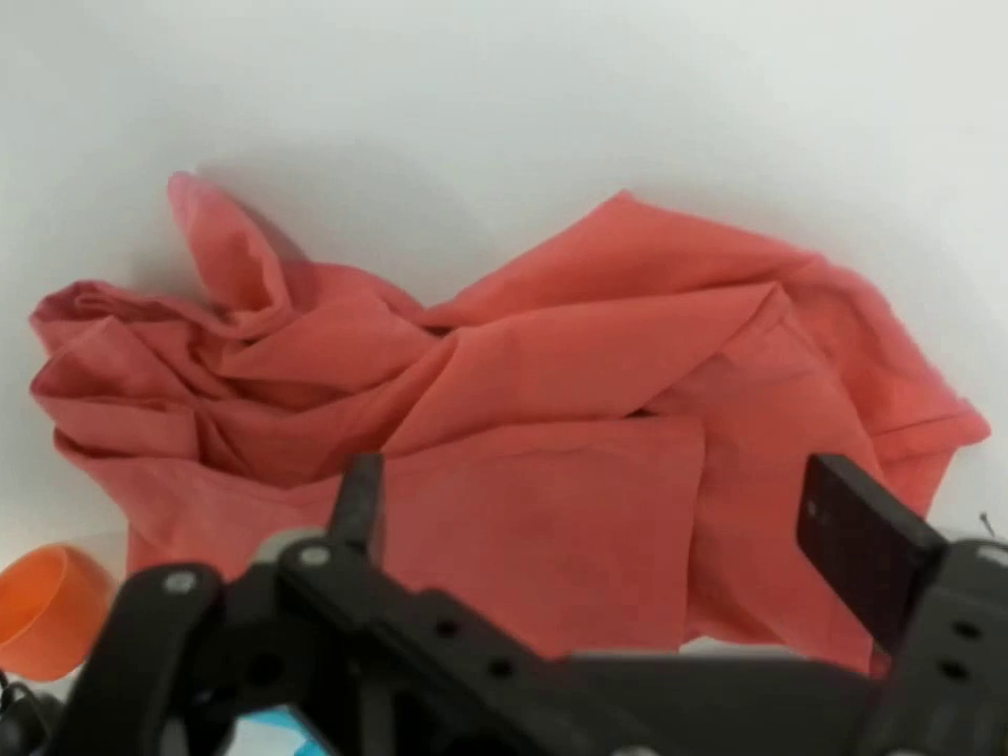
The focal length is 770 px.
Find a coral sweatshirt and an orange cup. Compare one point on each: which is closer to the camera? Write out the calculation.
Coral sweatshirt: at (564, 362), depth ≈ 26.2 cm
Orange cup: at (35, 610), depth ≈ 37.3 cm
Compare the depths: 26.2 < 37.3
Closer: coral sweatshirt
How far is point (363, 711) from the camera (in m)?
0.098
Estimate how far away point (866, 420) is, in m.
0.269
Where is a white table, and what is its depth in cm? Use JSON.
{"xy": [437, 96], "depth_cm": 24.5}
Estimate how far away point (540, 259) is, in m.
0.258
